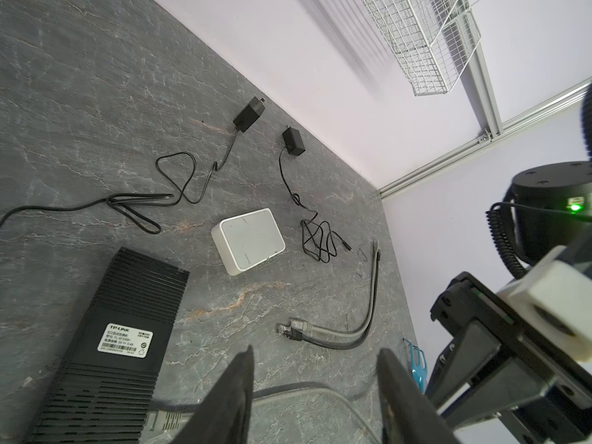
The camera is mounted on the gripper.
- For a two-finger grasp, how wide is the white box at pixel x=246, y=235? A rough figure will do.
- 7 cm.
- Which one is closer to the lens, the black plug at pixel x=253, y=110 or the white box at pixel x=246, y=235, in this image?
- The white box.
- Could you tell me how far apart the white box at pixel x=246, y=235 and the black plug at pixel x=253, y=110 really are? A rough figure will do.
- 21 cm.
